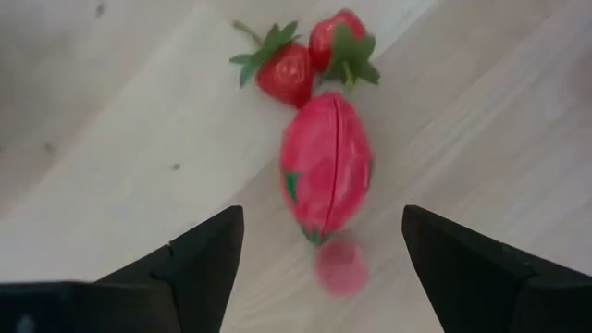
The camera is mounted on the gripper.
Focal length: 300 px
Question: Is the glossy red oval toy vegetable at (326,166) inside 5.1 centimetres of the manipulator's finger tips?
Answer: yes

